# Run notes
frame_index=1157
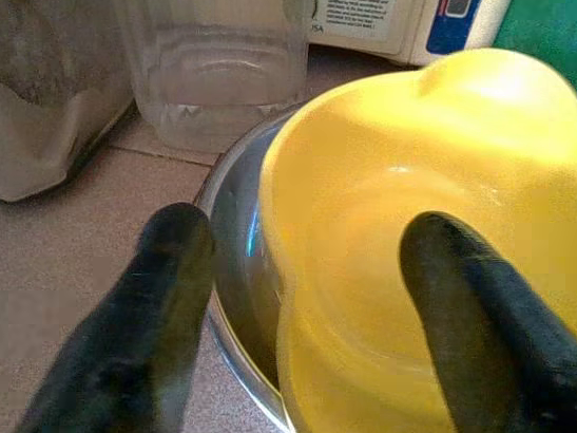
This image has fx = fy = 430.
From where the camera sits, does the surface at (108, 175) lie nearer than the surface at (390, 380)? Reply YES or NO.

NO

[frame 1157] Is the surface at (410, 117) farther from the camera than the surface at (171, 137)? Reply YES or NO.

NO

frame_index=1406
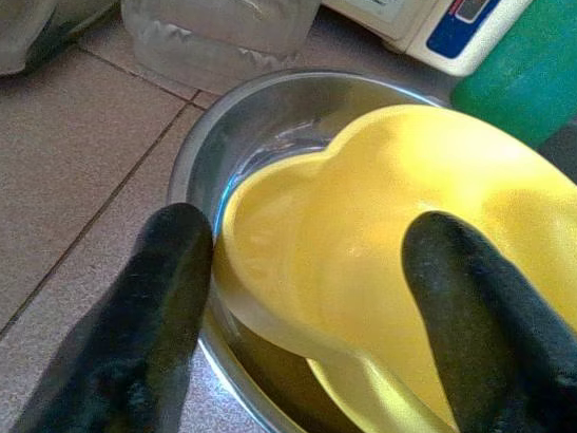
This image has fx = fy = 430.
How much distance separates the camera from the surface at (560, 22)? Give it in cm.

19.2

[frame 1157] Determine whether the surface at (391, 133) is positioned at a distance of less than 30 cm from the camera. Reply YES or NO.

YES

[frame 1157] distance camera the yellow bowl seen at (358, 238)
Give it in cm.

15.5

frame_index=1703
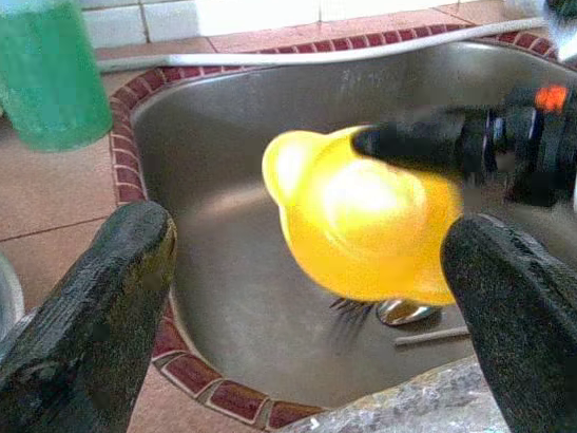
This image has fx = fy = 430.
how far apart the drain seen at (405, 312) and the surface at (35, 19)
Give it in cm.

32.6

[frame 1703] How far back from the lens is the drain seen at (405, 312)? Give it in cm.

35.6

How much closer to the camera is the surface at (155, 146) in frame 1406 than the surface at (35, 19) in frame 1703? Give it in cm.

4.6

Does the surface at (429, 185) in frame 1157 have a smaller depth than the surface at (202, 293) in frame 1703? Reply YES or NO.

YES

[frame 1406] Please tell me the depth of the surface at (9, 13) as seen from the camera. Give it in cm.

13.4

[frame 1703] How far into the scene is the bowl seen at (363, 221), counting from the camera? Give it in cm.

23.4

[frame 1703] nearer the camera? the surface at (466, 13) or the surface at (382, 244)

surface at (382, 244)

